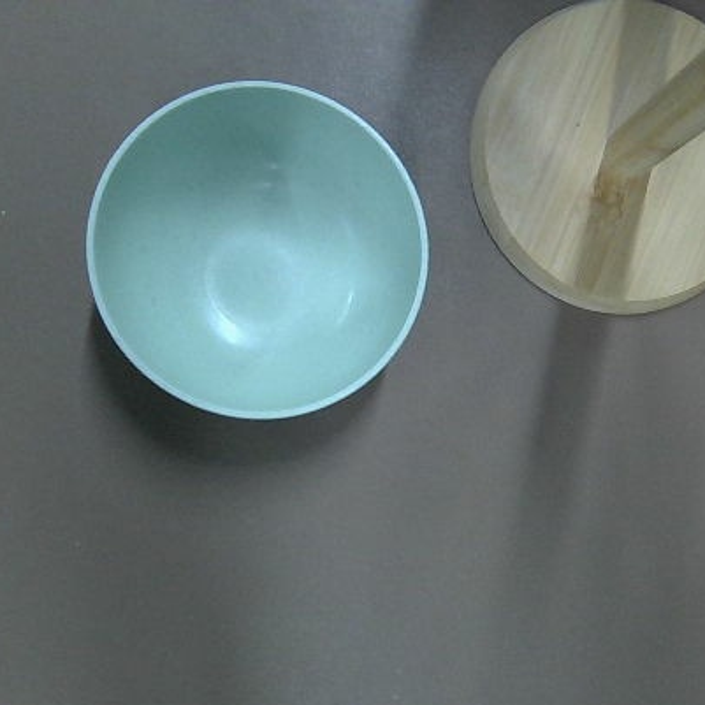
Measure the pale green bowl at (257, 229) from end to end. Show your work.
Real size ≈ 13.3 cm
Edge pixels: (87, 249), (426, 249)
Size in the image = 426 - 87 = 339 px
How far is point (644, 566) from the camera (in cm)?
39.4
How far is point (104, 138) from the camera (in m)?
0.370
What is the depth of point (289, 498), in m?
0.377
